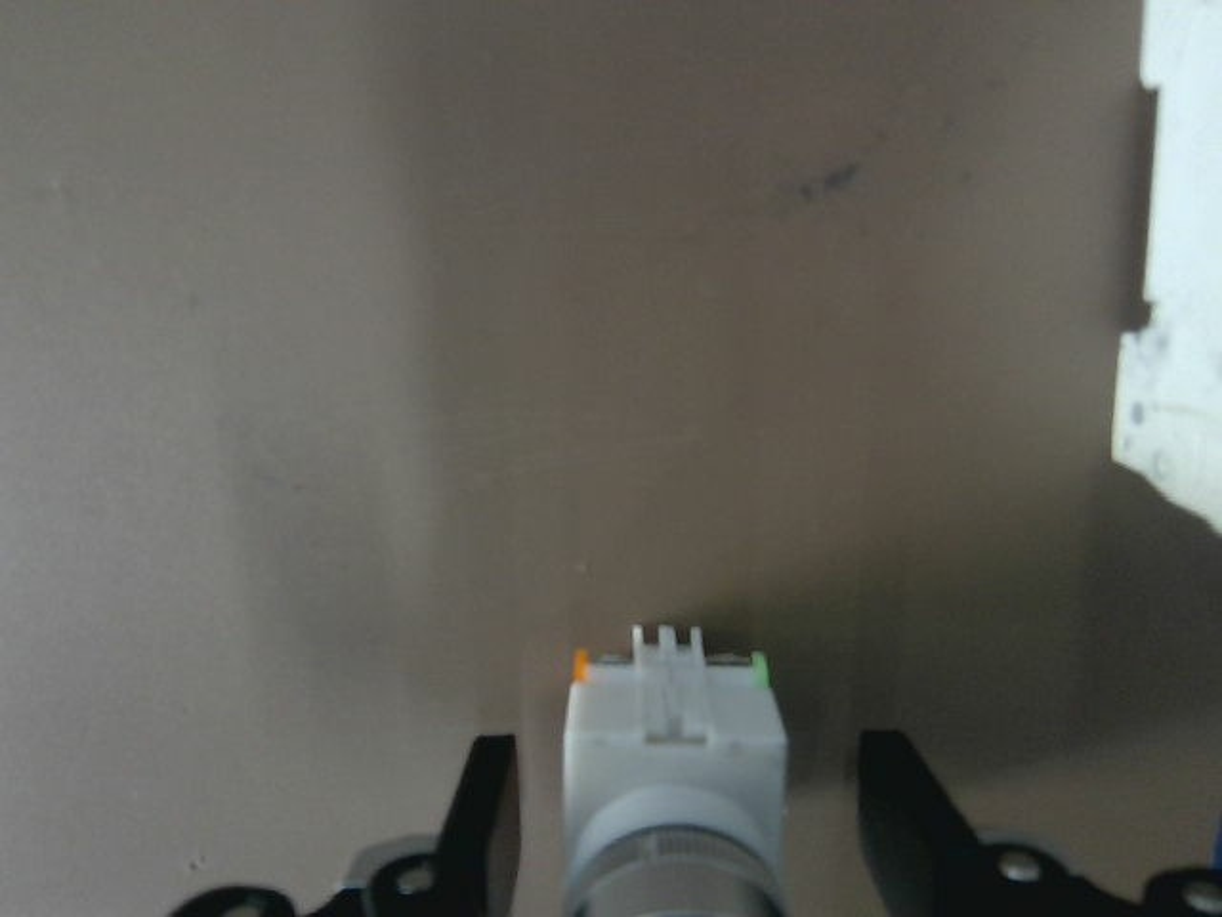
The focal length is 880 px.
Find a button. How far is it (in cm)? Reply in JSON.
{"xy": [673, 738], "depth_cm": 11.9}
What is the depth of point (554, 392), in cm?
14.0
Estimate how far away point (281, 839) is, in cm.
16.1
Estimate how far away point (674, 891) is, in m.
0.103
